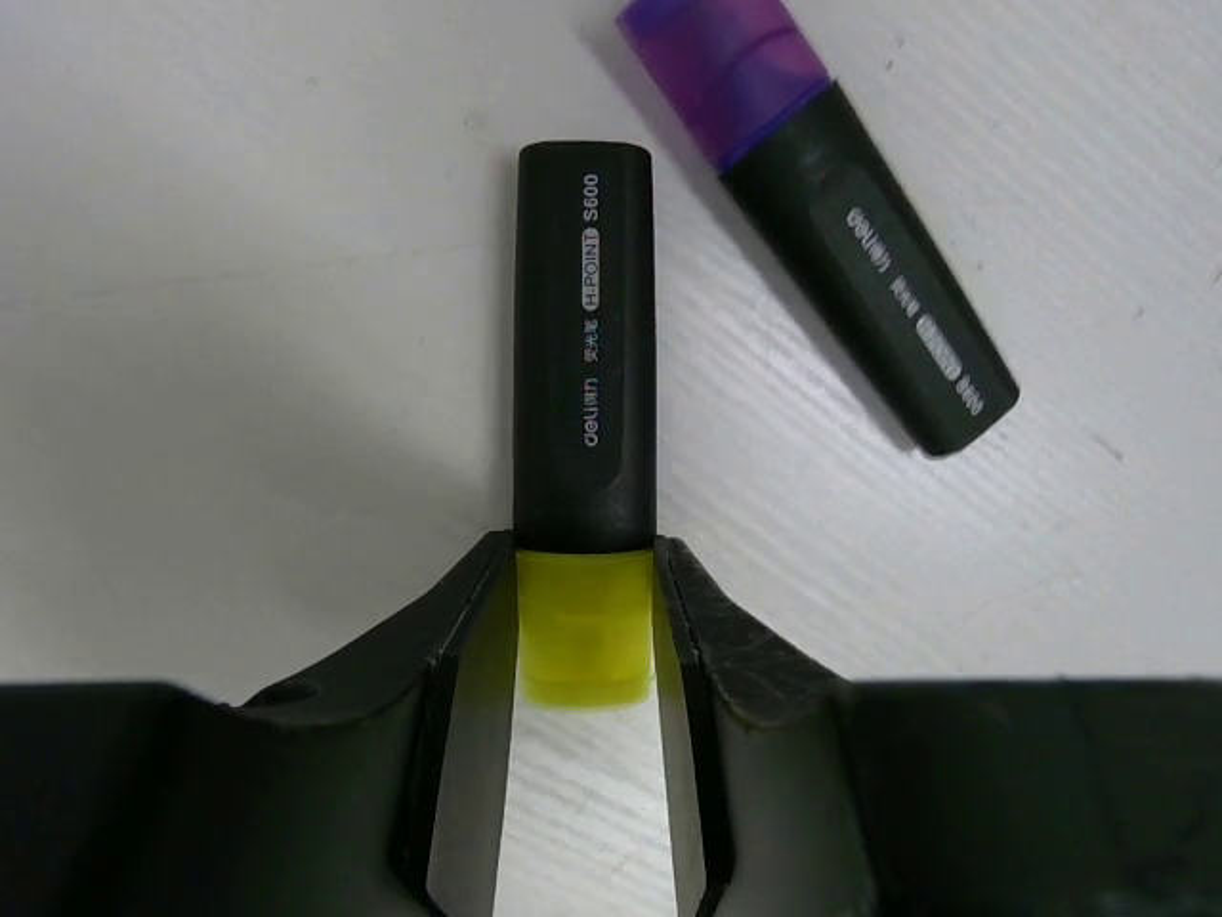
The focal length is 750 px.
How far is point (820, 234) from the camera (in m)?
0.134
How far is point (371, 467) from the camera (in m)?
0.145
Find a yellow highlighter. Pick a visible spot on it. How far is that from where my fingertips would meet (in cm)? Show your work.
Where the fingertips would meet: pixel (586, 551), depth ≈ 14.9 cm
Yellow highlighter: pixel (583, 287), depth ≈ 13.2 cm
Forward = object depth - fingertip depth = 13.2 - 14.9 = -1.7 cm
Right of the fingertips ≈ 0.0 cm
Down from the fingertips ≈ -4.8 cm
Distance = sqrt(forward^2 + right^2 + down^2) = sqrt((-1.7)^2 + 0.0^2 + (-4.8)^2) = 5.1 cm
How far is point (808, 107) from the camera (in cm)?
13.0
